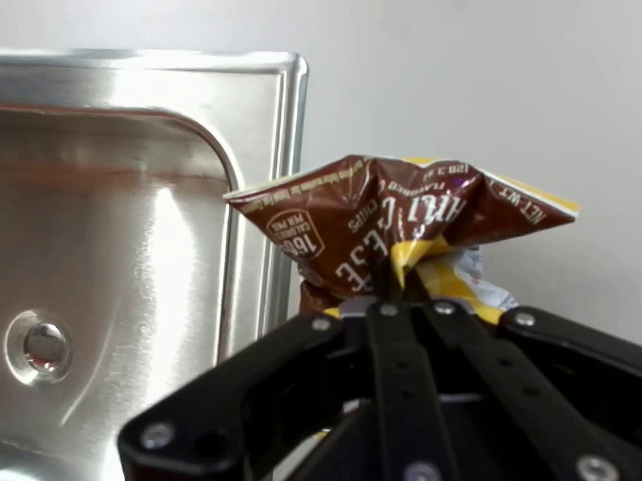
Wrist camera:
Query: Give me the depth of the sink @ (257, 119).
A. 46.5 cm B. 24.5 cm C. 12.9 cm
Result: B. 24.5 cm
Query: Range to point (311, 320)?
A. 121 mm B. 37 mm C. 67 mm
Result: A. 121 mm
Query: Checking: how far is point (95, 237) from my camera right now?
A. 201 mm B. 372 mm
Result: B. 372 mm
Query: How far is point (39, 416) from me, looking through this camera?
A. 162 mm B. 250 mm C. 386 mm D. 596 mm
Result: C. 386 mm
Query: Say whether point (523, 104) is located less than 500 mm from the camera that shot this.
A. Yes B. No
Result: A. Yes
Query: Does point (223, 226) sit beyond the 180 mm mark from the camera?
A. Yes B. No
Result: A. Yes
